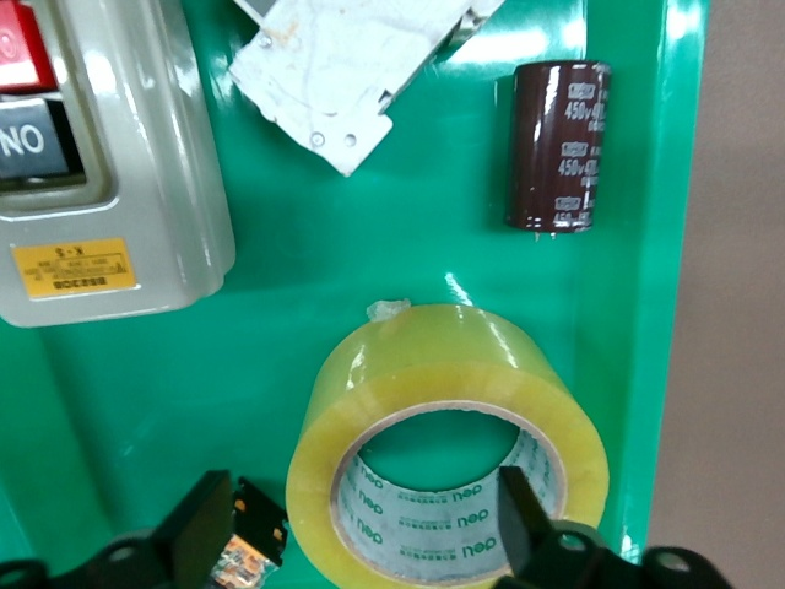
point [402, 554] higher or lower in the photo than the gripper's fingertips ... lower
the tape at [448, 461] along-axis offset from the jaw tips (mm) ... 49
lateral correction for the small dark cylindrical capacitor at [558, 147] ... right
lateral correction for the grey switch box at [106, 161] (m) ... 0.063 to the left
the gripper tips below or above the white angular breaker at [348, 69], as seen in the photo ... below
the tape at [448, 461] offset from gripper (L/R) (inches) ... 1.3 to the right
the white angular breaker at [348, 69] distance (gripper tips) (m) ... 0.130
